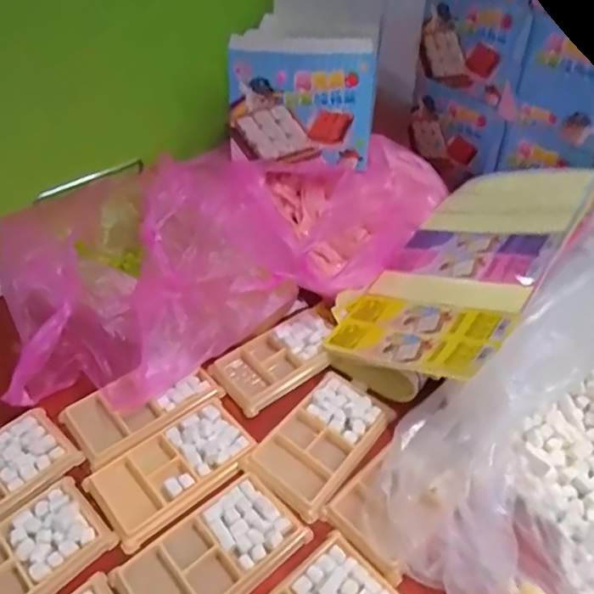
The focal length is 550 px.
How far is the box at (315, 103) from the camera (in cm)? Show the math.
Edge pixels: (228, 100), (372, 100)
Actual size ≈ 17.0 cm
Size in pixels = 372 - 228 = 144 px
Depth = focal length · actual size / size in pixels = 550 · 17.0 / 144 = 64.9 cm
